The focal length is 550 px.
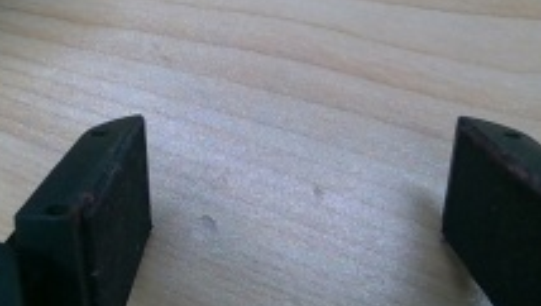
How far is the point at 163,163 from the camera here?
0.121 meters

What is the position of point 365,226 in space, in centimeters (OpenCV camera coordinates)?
(2.0, 1.5, 11.6)

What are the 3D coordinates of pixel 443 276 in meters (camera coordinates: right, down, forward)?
(0.035, 0.025, 0.112)

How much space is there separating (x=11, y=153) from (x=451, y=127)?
9.9cm

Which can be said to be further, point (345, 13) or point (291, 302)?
point (345, 13)

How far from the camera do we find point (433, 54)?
13.7cm

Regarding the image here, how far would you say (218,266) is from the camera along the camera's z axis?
111 millimetres

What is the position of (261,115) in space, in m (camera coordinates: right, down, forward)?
(-0.002, -0.009, 0.127)

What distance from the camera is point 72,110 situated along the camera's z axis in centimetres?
12.6

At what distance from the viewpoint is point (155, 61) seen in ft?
0.437

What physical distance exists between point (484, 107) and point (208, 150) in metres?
0.065

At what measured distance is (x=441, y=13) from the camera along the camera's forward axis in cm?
14.3

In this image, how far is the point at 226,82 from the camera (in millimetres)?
131

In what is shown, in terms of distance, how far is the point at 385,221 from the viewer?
11.7 centimetres

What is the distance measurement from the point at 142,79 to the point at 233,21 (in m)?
0.028

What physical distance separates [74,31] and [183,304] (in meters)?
0.074

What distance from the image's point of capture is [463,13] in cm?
14.3

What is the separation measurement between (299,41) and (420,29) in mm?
31

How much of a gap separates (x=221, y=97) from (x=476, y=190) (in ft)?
0.209
